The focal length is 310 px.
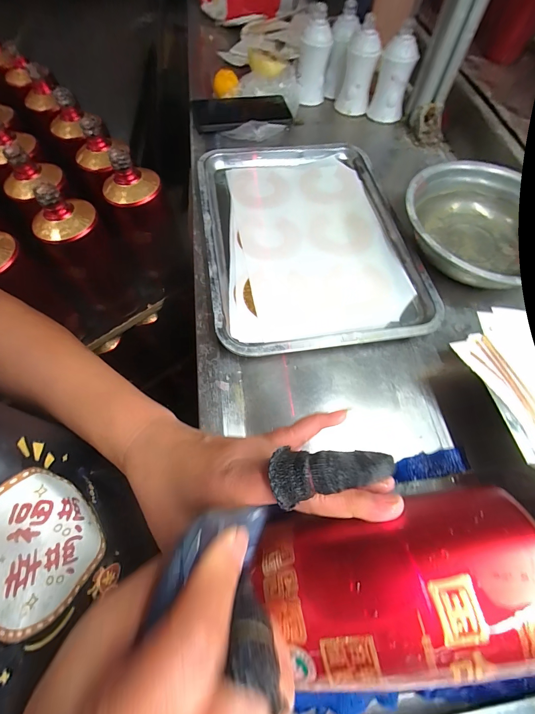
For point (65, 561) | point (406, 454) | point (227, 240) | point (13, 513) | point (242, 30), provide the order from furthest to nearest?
point (242, 30), point (227, 240), point (406, 454), point (65, 561), point (13, 513)

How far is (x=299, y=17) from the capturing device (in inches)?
27.61

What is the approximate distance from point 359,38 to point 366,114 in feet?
0.336

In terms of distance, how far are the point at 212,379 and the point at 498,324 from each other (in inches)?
11.13

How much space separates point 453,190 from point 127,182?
435 mm

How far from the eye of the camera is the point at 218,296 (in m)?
0.341

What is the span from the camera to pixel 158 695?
0.306ft

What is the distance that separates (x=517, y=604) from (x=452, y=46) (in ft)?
2.187

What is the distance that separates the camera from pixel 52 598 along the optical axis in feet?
0.591

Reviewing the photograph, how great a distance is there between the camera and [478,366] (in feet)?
0.894

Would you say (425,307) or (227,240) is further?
(227,240)

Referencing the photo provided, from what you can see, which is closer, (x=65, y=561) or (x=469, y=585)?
(x=469, y=585)

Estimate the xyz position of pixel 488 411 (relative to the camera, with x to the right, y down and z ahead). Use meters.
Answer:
(0.257, 0.063, 0.360)

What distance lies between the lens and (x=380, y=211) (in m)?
0.443

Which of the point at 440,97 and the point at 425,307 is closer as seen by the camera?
the point at 425,307

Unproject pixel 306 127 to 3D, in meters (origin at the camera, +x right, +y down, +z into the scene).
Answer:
(0.071, -0.417, 0.561)

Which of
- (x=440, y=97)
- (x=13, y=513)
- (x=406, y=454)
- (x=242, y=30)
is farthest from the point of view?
(x=242, y=30)

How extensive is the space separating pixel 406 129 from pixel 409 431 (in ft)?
1.825

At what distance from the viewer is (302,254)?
0.397 meters

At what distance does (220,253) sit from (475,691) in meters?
0.450

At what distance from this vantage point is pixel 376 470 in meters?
0.142

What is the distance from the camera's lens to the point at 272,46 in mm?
678

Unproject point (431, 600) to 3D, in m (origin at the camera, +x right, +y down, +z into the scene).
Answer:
(0.074, 0.110, 0.140)
